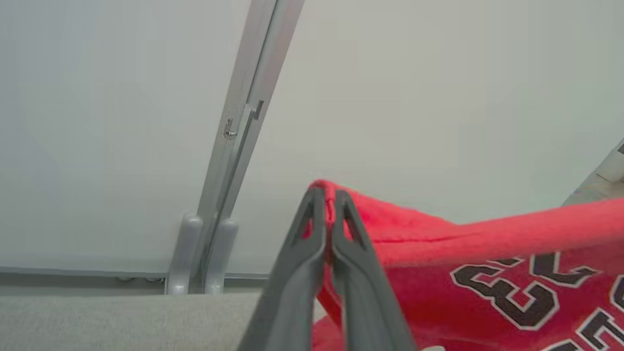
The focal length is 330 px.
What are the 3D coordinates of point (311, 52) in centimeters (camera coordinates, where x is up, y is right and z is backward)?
(17.3, 0.0, -46.0)

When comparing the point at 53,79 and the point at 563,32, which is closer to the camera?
the point at 53,79

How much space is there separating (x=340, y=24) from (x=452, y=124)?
300mm

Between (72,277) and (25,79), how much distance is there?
31.8 centimetres

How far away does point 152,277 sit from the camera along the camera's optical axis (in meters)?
0.57

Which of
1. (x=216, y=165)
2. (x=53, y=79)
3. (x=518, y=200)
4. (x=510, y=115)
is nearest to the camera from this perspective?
(x=53, y=79)

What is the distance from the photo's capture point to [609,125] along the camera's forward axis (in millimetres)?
757

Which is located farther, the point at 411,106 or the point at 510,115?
the point at 510,115

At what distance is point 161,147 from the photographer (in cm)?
45.5

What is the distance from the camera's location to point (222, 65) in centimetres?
42.6

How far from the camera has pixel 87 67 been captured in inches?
14.72

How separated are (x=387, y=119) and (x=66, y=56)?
0.46 meters

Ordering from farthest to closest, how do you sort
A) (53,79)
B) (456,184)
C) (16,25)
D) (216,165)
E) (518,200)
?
(518,200) → (456,184) → (216,165) → (53,79) → (16,25)

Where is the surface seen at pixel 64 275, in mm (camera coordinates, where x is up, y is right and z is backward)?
(-160, -394, -506)

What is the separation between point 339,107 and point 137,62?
28.6 centimetres

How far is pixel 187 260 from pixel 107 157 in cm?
22.8

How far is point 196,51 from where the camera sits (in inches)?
16.04

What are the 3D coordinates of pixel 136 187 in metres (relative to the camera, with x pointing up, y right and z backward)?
(-0.018, -0.255, -0.471)

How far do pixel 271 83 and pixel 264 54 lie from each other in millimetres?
41

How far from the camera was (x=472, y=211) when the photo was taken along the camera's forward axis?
78.5 cm

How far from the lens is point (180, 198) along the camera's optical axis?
506mm

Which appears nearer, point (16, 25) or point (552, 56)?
point (16, 25)

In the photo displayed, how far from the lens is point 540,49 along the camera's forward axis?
0.58 m
